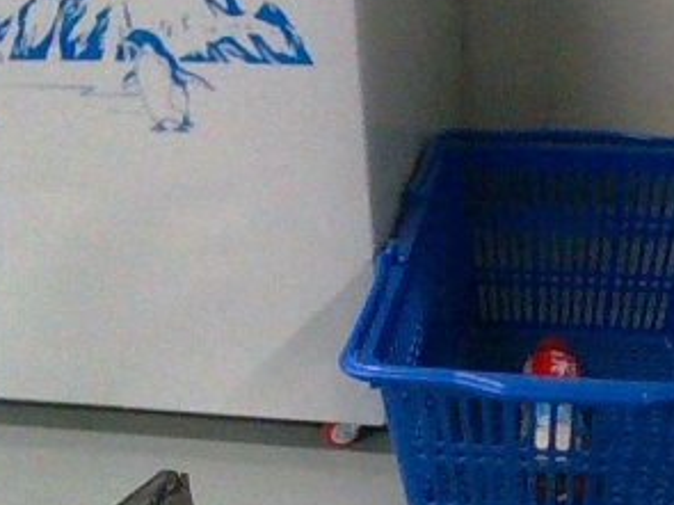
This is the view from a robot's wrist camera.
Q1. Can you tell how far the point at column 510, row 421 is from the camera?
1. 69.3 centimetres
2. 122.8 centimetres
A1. 1

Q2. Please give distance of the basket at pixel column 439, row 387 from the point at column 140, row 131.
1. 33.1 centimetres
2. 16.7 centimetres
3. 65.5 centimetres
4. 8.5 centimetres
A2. 1

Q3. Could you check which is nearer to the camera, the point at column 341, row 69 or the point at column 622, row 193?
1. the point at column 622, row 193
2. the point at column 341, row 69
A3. 2

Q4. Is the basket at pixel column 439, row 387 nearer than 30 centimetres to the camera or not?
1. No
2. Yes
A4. 1

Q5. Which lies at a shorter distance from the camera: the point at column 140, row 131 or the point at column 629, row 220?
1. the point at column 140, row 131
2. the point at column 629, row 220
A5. 1

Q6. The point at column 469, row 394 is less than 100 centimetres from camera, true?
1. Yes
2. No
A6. 1

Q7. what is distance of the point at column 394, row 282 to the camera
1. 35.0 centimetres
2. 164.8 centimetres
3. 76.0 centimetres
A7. 3

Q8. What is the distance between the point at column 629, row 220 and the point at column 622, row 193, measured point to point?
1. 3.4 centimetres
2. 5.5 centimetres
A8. 1

